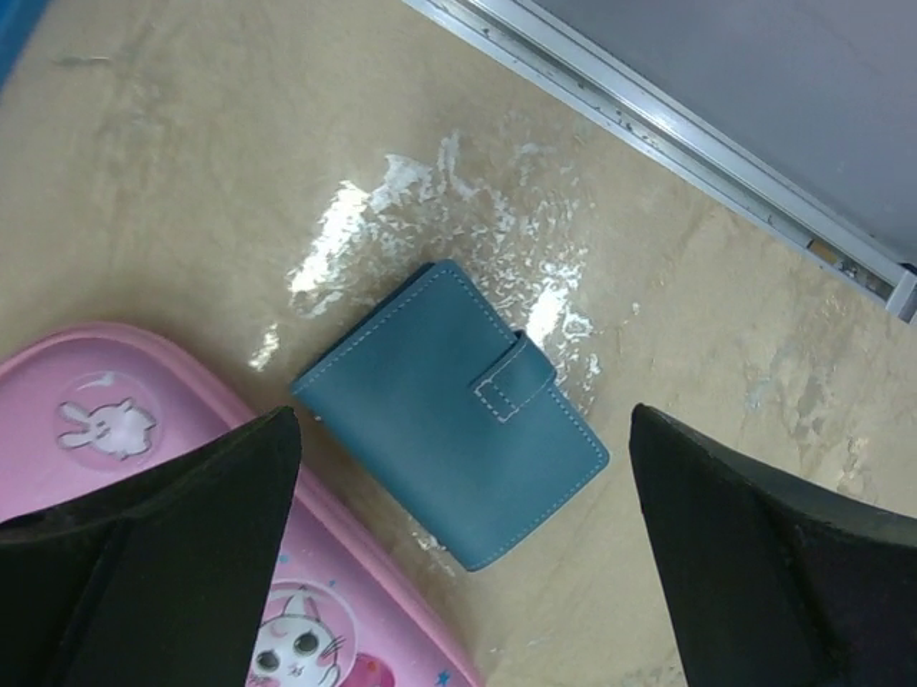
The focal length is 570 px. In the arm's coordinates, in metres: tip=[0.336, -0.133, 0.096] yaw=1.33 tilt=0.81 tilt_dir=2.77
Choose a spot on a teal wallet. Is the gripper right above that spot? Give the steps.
Teal wallet: at (444, 400)
Spot straight below the gripper: (445, 388)
Error right in the image: about 0.000 m
Error up in the image: about -0.004 m
Image right, in the arm's axes = (cos(yaw), sin(yaw)) = (cos(1.33), sin(1.33)) = (0.238, 0.971)
Image up, in the arm's axes = (-sin(yaw), cos(yaw)) = (-0.971, 0.238)
Move = error right * image right + error up * image up = 0.000 * (0.238, 0.971) + (-0.004) * (-0.971, 0.238) = (0.004, -0.001) m
New position = tip + move = (0.336, -0.133) + (0.004, -0.001) = (0.340, -0.134) m
Length of the move = sqrt(0.004^2 + (-0.001)^2) = 0.004 m
Lined up (within 0.02 m)? 0.004 < 0.02, so yes
